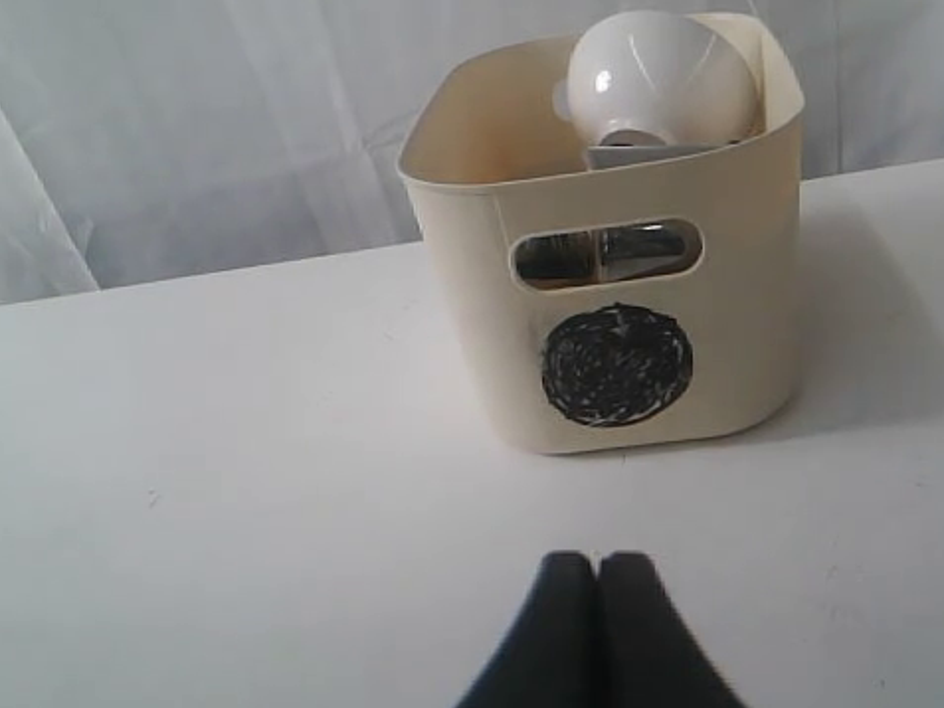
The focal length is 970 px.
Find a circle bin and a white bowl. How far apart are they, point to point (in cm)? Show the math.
Circle bin: pixel (658, 356), depth: about 42.2 cm
White bowl: pixel (658, 80), depth: about 50.7 cm
Offset in the image plane: about 14.5 cm
Depth offset = 50.7 - 42.2 = 8.5 cm
Total distance = sqrt(offset in the image plane^2 + depth offset^2) = sqrt(14.5^2 + 8.5^2) = 16.8 cm
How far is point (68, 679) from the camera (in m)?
0.39
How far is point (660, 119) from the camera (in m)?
0.51
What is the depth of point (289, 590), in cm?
41.2
